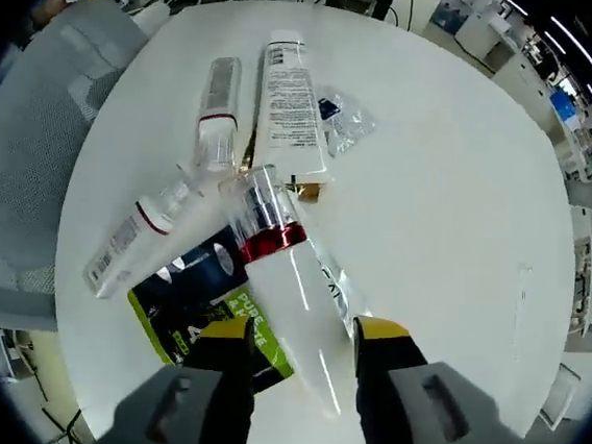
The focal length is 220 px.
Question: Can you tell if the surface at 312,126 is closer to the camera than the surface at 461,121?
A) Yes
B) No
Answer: A) Yes

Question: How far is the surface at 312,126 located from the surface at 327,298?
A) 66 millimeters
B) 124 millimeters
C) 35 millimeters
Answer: B) 124 millimeters

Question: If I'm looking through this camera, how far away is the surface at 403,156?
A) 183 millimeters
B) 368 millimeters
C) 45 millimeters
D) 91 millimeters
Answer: A) 183 millimeters

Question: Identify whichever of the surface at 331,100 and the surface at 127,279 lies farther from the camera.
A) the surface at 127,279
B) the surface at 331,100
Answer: B) the surface at 331,100

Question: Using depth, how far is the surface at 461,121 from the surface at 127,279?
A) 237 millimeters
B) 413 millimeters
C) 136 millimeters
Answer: B) 413 millimeters

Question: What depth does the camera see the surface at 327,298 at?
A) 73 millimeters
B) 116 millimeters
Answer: B) 116 millimeters

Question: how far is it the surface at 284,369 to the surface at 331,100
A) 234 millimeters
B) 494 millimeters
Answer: A) 234 millimeters

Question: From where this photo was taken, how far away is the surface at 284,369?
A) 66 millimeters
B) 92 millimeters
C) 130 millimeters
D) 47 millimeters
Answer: C) 130 millimeters

